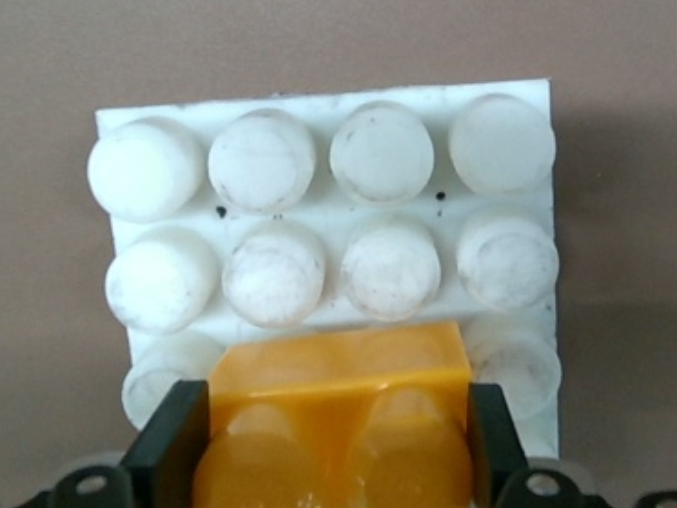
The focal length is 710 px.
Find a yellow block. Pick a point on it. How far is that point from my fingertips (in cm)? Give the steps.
Where the fingertips would meet: at (337, 417), depth ≈ 16.4 cm
Yellow block: at (329, 423), depth ≈ 15.4 cm
Ahead = object depth - fingertip depth = 15.4 - 16.4 = -1.0 cm
Right of the fingertips ≈ -0.1 cm
Down from the fingertips ≈ -0.2 cm
Straight-line distance = √(ahead² + right² + down²) = √((-1.0)² + (-0.1)² + (-0.2)²) = 1.0 cm
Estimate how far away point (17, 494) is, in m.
0.226
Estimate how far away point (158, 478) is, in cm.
12.4
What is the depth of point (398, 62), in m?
0.201
